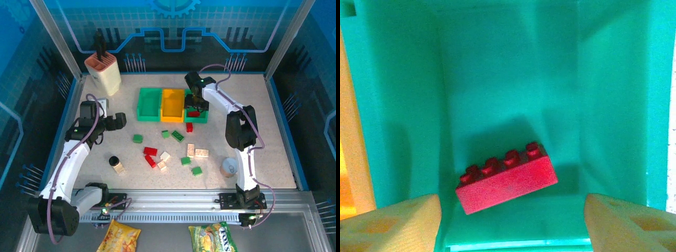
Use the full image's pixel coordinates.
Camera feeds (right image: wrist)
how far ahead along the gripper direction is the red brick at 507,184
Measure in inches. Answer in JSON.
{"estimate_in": 1.4}
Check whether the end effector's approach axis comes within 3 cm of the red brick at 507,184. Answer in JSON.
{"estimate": true}
